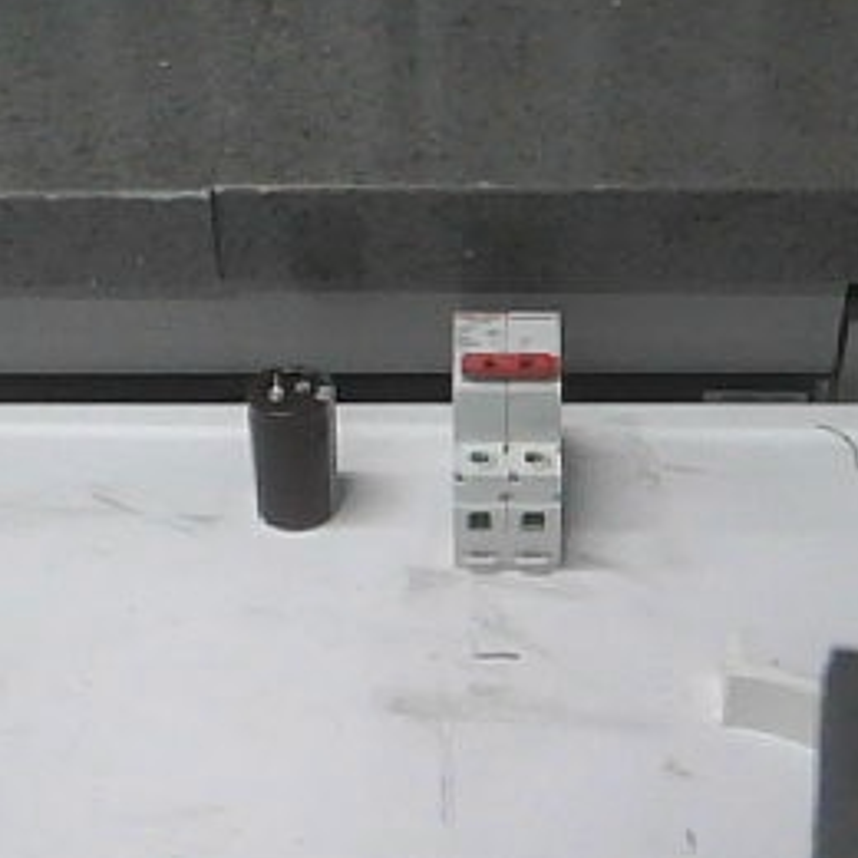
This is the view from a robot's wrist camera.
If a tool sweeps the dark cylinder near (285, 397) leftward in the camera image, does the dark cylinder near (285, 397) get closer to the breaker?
no
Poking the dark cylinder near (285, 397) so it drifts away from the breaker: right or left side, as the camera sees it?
right
